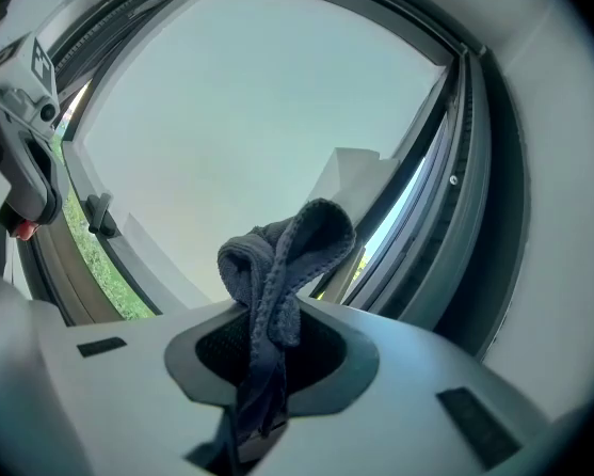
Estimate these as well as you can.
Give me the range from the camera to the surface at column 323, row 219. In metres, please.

0.094 metres

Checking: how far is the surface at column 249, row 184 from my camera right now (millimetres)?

227 millimetres

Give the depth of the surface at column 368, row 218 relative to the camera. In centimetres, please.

18.4 centimetres

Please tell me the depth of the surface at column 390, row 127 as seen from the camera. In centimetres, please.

21.7 centimetres

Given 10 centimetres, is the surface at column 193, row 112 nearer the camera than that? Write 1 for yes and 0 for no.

0

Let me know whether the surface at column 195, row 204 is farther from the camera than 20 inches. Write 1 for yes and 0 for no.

0

